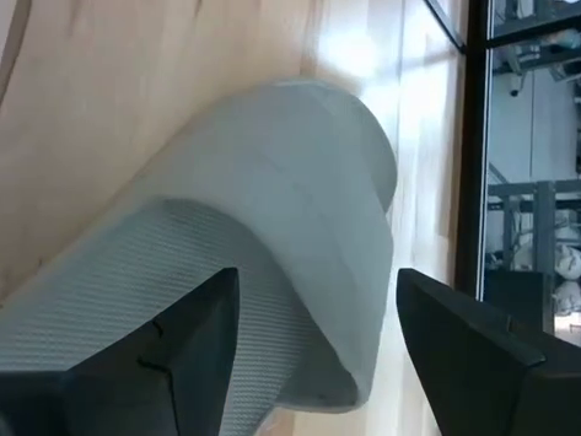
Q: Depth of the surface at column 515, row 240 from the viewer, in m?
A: 2.811 metres
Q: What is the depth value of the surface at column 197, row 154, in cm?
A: 13.9 centimetres
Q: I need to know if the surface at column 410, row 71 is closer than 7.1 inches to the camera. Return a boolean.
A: false
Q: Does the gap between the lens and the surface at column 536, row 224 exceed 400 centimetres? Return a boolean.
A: false
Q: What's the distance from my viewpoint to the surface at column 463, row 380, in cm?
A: 7.6 centimetres
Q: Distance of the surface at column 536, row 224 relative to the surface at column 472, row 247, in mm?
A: 2608 millimetres
